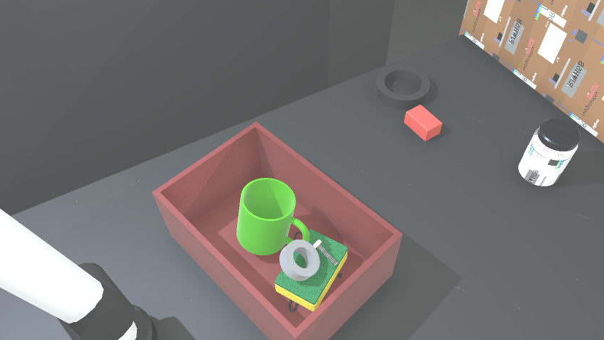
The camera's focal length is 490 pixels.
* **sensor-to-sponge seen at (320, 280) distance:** 70.5 centimetres
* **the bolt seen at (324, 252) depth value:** 71.7 centimetres
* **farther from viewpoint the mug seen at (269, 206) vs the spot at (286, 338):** the mug seen at (269, 206)
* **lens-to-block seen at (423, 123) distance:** 90.7 centimetres
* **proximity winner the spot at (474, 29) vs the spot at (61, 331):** the spot at (61, 331)
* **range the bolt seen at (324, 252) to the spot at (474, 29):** 66.4 centimetres
